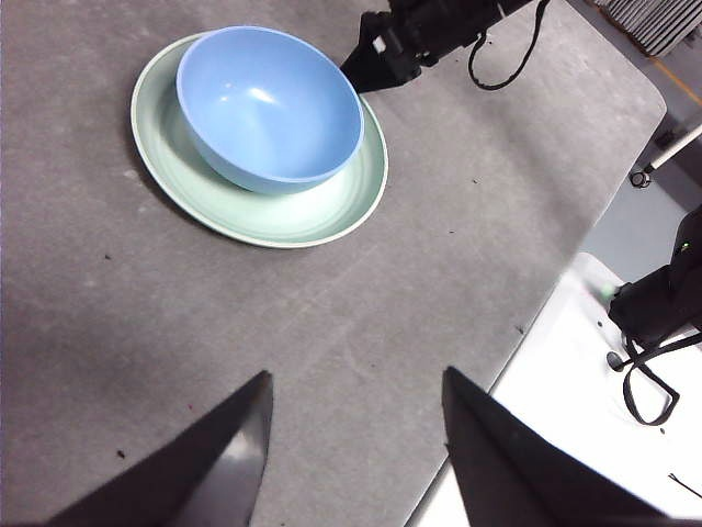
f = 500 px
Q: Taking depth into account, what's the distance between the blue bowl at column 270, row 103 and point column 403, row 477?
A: Straight line: 12.7 inches.
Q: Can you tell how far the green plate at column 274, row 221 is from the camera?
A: Close to 15.1 inches.
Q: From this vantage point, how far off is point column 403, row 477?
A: Around 13.1 inches.
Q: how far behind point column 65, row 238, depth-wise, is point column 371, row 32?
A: Something like 4.3 inches.
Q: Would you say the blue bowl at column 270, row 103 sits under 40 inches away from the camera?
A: yes
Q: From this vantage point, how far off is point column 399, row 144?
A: Point column 399, row 144 sits about 19.5 inches away.
